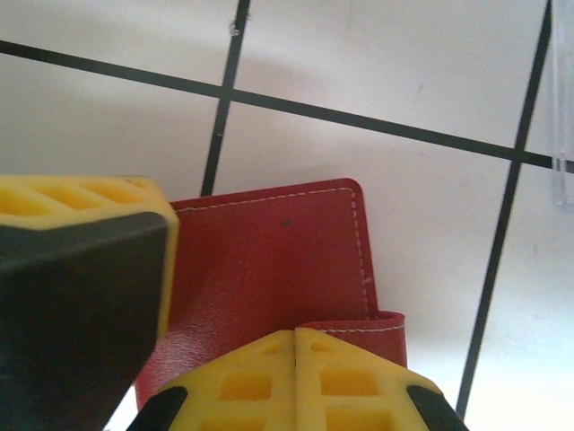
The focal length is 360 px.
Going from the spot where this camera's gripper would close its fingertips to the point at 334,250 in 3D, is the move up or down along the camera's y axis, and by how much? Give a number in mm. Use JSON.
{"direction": "up", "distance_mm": 25}

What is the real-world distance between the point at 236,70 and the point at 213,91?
0.01 m

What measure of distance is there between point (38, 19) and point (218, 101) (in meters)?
0.06

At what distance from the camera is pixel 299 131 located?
0.12m

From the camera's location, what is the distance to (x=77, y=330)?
47mm

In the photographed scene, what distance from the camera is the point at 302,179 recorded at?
4.63 inches

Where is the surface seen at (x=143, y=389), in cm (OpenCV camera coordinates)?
(-4.3, 5.1, 10.6)

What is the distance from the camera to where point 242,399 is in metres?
0.07

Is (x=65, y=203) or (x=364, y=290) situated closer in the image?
(x=65, y=203)

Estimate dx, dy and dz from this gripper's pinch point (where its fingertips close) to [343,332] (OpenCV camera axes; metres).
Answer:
(0.014, -0.003, 0.005)

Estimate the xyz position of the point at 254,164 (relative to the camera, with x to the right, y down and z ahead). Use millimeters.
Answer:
(-11, -18, 117)

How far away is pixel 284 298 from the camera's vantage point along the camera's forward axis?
103 mm

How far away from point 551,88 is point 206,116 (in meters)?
0.12

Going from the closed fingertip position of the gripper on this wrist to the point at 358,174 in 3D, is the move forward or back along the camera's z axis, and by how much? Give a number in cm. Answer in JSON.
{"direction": "forward", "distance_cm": 2.5}

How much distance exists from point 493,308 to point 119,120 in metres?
0.14

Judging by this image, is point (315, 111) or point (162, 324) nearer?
point (162, 324)

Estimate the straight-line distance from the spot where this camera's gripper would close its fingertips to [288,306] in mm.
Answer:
14

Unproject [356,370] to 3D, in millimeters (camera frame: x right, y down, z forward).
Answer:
(14, 30, 70)

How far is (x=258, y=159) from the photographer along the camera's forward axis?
117 millimetres

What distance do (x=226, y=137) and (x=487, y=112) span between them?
0.287ft

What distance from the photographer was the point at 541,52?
117 mm

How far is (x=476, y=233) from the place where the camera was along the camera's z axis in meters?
0.12

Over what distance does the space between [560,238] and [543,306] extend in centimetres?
2.4

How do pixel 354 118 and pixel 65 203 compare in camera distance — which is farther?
pixel 354 118

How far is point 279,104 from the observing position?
0.383 feet
